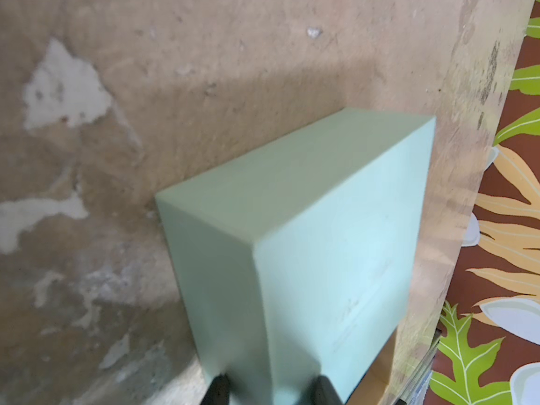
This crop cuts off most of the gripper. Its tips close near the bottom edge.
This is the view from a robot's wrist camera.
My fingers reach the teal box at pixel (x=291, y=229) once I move 0.004 m to the right, 0.057 m up and 0.006 m back.
